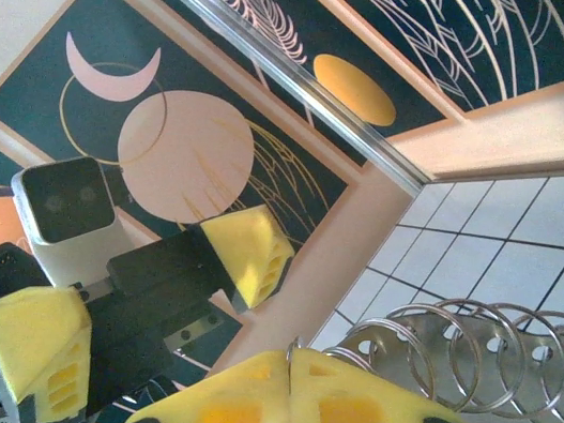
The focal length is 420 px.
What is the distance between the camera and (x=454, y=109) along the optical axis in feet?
1.956

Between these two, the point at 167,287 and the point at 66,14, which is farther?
the point at 66,14

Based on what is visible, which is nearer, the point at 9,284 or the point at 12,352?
the point at 12,352

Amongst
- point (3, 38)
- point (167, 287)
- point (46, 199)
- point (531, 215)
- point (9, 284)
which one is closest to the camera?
point (46, 199)

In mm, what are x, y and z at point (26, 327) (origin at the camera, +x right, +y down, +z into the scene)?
(-88, 40, 143)

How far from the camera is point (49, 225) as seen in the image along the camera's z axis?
22.0 cm

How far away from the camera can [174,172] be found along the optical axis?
2.630ft

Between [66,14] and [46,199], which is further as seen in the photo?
[66,14]

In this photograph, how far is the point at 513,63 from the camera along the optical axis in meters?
0.450

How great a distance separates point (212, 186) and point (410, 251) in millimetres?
383

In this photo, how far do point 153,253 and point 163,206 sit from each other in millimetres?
573

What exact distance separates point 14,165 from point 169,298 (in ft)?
2.165

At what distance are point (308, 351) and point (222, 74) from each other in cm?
79.0

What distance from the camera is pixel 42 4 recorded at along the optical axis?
2.438 ft

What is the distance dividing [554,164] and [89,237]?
548mm

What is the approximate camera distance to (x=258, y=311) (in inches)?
32.75

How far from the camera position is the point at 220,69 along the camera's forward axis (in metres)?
0.811

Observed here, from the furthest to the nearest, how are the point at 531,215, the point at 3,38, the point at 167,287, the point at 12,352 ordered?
the point at 3,38, the point at 531,215, the point at 167,287, the point at 12,352

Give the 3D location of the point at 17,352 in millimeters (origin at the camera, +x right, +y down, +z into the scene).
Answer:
(-90, 48, 142)

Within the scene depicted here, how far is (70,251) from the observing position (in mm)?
230

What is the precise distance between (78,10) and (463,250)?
76.3 centimetres

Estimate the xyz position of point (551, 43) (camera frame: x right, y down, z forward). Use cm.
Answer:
(25.4, -15.8, 39.7)

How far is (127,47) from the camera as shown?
776mm
